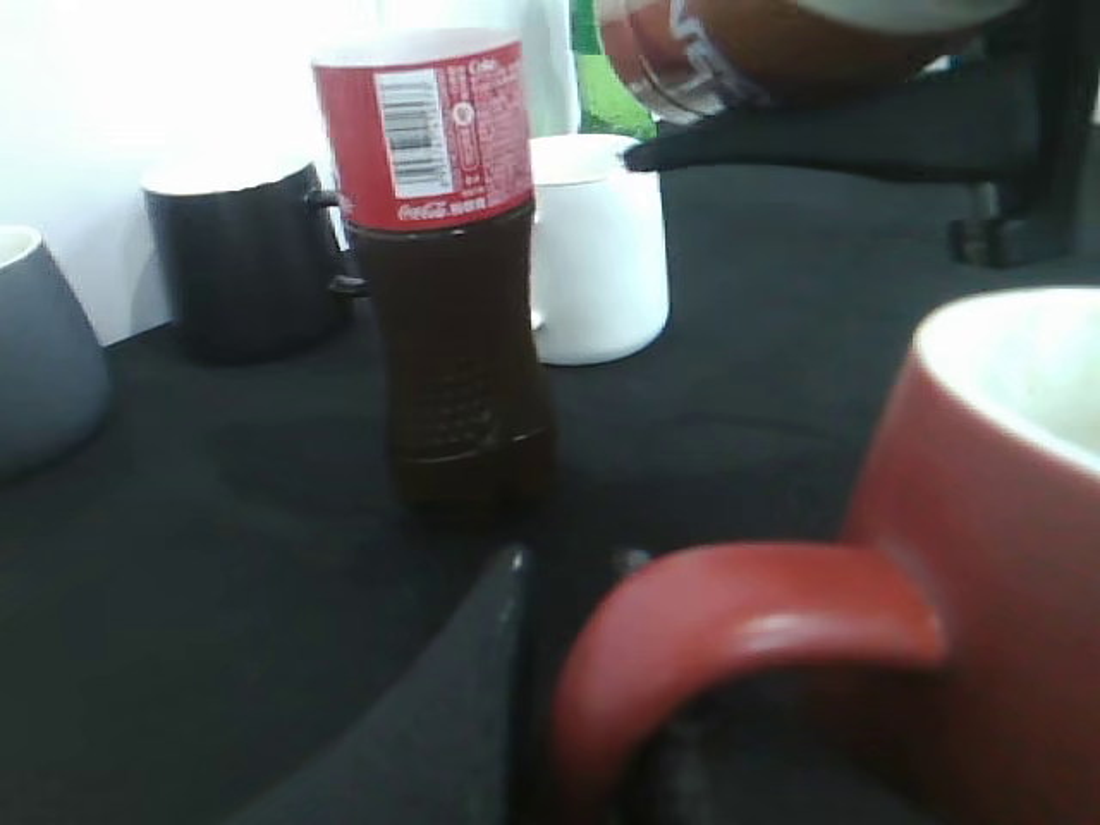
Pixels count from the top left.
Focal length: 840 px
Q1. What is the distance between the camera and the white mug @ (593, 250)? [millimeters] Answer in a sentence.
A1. Relative to the camera, the white mug @ (593, 250) sits at a depth of 356 millimeters.

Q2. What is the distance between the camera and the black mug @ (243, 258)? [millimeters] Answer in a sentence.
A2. Relative to the camera, the black mug @ (243, 258) sits at a depth of 391 millimeters.

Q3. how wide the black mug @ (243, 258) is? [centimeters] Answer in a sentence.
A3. The black mug @ (243, 258) has a width of 8.0 centimeters.

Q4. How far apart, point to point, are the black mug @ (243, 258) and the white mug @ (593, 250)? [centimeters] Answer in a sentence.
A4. The 3D distance between the black mug @ (243, 258) and the white mug @ (593, 250) comes to 16.4 centimeters.

